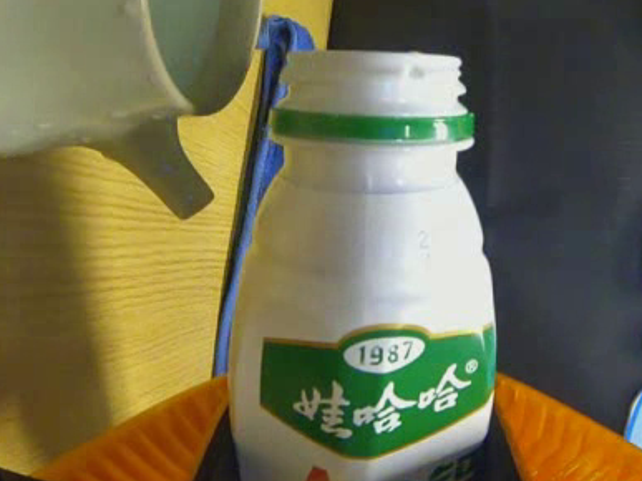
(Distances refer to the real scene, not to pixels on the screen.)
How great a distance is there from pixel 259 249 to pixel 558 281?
17.33 inches

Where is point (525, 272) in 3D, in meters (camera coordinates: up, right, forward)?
(-0.040, 0.191, 0.477)

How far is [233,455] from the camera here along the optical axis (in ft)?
0.37

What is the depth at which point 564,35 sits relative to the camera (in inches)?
17.95

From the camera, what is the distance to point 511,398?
0.12 m

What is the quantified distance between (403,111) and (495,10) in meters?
0.49

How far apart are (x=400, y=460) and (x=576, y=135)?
459 mm

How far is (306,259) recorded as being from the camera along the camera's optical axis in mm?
91

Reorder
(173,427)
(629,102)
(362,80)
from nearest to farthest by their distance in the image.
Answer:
(362,80) < (173,427) < (629,102)

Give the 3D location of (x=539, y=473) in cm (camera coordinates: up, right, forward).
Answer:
(-5.5, 4.1, 9.0)

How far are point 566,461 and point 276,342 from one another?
0.07 m

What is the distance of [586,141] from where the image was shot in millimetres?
456

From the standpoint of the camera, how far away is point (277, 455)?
0.334 ft

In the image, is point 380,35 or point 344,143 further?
point 380,35

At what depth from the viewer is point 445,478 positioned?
0.343ft

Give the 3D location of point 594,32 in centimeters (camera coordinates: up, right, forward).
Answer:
(23.1, 28.0, 44.7)

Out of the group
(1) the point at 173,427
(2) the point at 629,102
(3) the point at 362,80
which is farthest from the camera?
(2) the point at 629,102

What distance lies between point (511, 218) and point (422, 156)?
16.63 inches

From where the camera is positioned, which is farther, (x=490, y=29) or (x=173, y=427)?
(x=490, y=29)

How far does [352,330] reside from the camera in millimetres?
87

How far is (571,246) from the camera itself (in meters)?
0.46

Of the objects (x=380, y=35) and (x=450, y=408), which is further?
(x=380, y=35)

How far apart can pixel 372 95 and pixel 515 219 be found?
0.43 m
